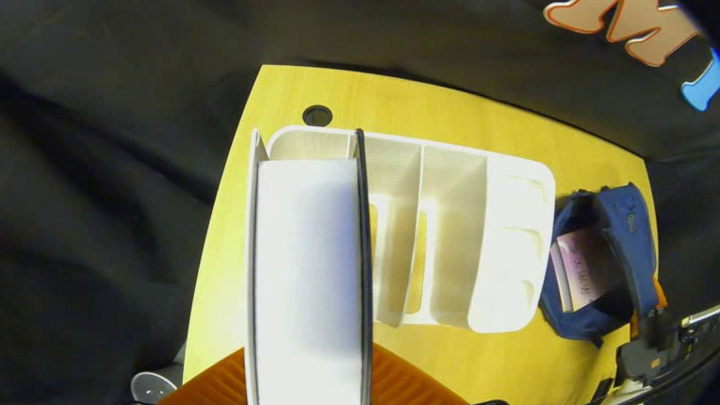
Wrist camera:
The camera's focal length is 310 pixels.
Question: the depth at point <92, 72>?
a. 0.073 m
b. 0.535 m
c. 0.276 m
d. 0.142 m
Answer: c

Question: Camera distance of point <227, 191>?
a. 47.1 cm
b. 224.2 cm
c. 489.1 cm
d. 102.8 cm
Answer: a

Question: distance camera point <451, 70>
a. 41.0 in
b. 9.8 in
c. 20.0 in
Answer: c

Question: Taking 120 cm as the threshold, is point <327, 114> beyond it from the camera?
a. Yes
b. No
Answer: b

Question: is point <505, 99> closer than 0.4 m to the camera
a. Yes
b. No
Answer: b

